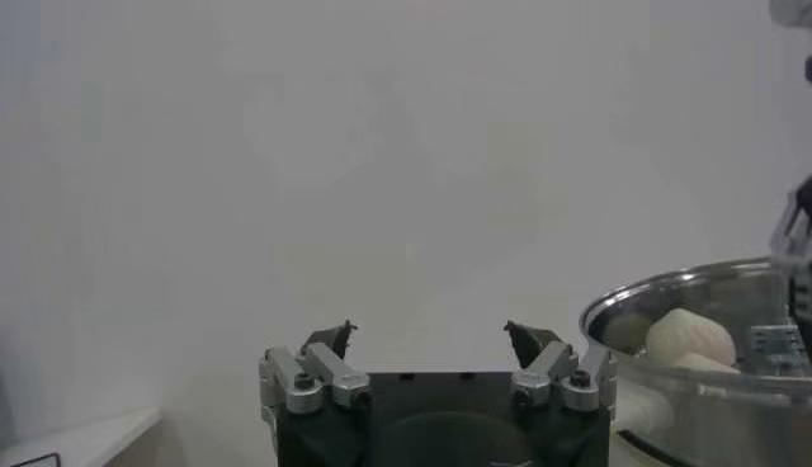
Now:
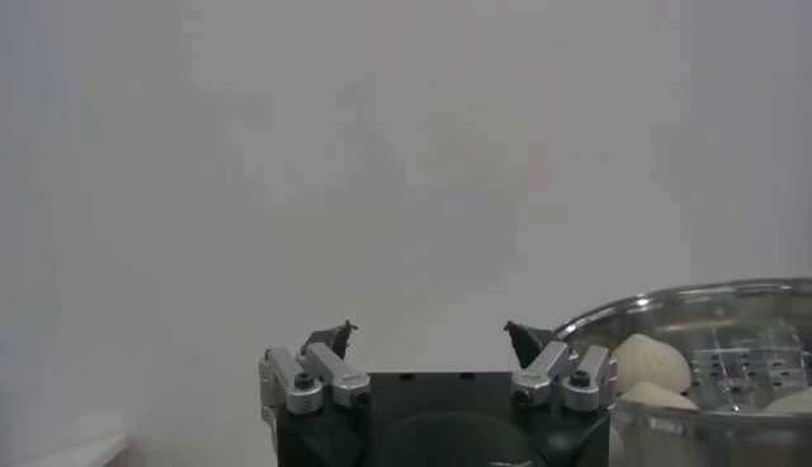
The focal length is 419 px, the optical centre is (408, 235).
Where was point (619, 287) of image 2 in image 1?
[652, 266]
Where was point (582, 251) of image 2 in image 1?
[614, 230]
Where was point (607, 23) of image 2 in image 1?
out of view
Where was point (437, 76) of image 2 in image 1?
[465, 49]
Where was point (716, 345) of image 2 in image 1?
[760, 322]
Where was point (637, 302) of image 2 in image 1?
[679, 277]
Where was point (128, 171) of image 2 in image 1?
[158, 149]
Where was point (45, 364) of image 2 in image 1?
[81, 338]
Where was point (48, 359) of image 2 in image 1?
[85, 334]
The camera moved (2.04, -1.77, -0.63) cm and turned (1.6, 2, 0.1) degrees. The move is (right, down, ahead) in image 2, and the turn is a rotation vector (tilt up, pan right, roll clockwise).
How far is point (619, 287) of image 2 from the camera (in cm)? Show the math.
Match in image 1: (652, 266)
Lens distortion: small
Without the rotation = (652, 266) rotated by (-1.6, -2, -0.1) degrees = (633, 277)
Shift in x = 633 − 619 = 14 px
Pixels from centre = 633 − 408 = 225 px
Depth = (focal length × move right − pixels from centre × move ahead) ÷ shift = (419 × 2.04 − 225 × (-0.63)) ÷ 14 = (854.76 − (-141.75)) ÷ 14 = 996.51 ÷ 14 = 71.2 cm
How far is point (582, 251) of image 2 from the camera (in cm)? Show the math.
Match in image 1: (614, 230)
Lens distortion: small
Without the rotation = (614, 230) rotated by (-1.6, -2, -0.1) degrees = (596, 241)
Shift in x = 596 − 582 = 14 px
Pixels from centre = 596 − 408 = 188 px
Depth = (focal length × move right − pixels from centre × move ahead) ÷ shift = (419 × 2.04 − 188 × (-0.63)) ÷ 14 = (854.76 − (-118.44)) ÷ 14 = 973.2 ÷ 14 = 69.5 cm
